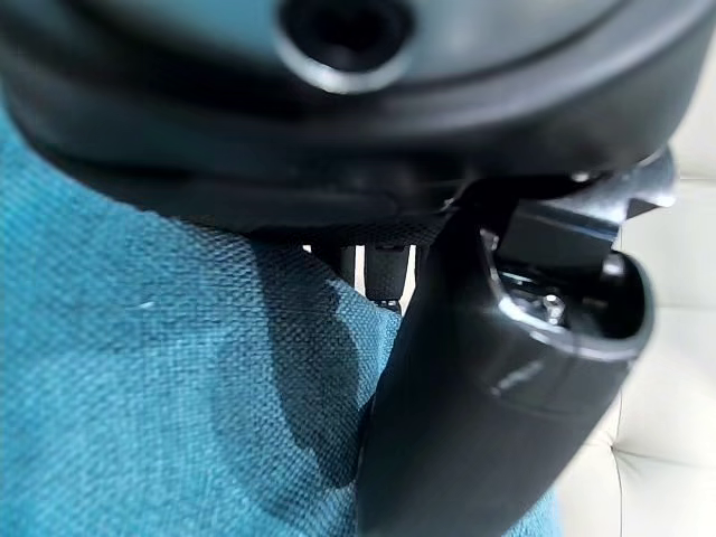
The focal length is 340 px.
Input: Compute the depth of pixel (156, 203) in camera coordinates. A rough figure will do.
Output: approx. 0.06 m
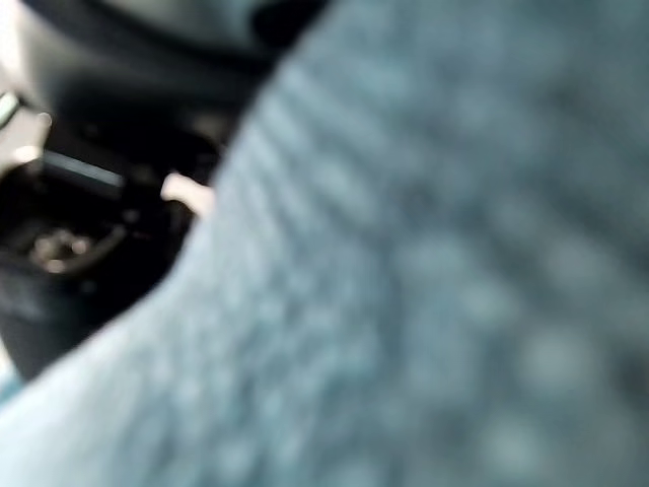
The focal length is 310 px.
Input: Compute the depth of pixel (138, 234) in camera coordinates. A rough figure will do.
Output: approx. 0.07 m
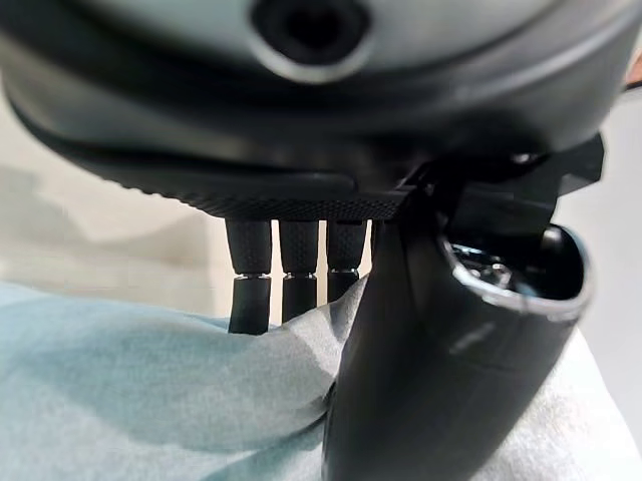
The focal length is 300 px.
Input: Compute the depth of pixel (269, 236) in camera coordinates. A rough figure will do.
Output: approx. 0.12 m
